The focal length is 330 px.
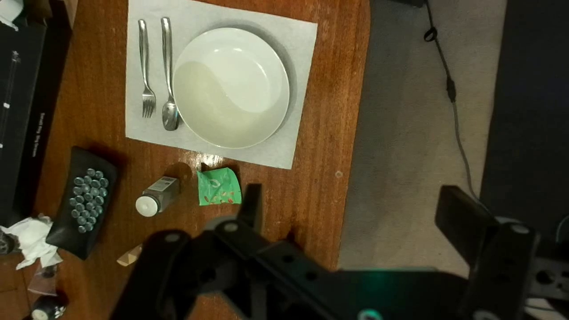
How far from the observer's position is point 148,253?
100mm

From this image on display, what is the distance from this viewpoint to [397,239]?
150.6cm

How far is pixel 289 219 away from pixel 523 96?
1134 mm

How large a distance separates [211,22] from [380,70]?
0.871m

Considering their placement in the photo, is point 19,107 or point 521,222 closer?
point 19,107

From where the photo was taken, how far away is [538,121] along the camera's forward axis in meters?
1.276

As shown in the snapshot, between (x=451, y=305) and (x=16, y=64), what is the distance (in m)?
0.738

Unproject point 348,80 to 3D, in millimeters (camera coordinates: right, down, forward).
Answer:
(113, -149, 601)

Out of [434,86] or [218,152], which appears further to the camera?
[434,86]

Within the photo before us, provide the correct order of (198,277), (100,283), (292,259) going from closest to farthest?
(292,259) < (198,277) < (100,283)

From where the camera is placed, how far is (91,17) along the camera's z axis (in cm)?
61.3

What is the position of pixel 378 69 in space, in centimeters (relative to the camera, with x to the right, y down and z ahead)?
(36.0, -36.4, 129.5)

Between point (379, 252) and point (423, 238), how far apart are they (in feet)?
0.673

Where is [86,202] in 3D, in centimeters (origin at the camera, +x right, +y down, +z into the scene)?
(-43.1, 8.9, 70.3)

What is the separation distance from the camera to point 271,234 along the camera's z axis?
2.330 feet

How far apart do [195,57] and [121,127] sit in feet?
0.739

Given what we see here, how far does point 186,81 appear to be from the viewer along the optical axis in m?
0.612

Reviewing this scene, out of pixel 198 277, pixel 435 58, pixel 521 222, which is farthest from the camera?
pixel 521 222

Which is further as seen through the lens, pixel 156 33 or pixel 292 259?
pixel 156 33

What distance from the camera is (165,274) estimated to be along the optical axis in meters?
0.091

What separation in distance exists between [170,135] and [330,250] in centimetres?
41.6

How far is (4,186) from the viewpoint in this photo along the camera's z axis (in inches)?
25.36

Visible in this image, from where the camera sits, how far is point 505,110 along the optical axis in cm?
128.8
